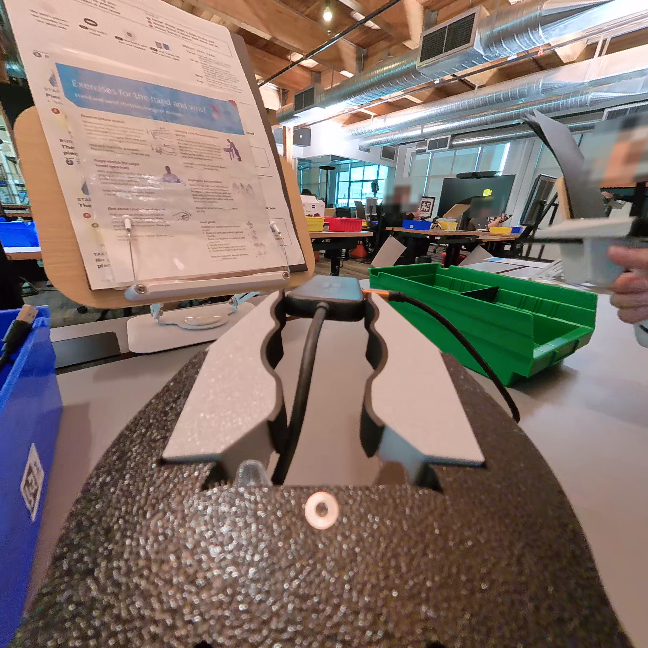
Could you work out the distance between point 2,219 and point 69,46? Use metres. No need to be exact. 1.50
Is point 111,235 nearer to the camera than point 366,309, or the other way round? point 366,309
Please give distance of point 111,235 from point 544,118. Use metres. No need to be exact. 1.22
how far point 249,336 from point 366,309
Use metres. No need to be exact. 0.06
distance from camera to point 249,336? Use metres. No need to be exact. 0.10
